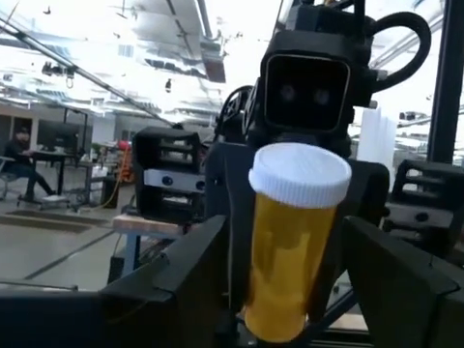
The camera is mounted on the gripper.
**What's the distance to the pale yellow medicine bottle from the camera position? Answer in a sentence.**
The distance from the camera to the pale yellow medicine bottle comes out to 3.7 inches.

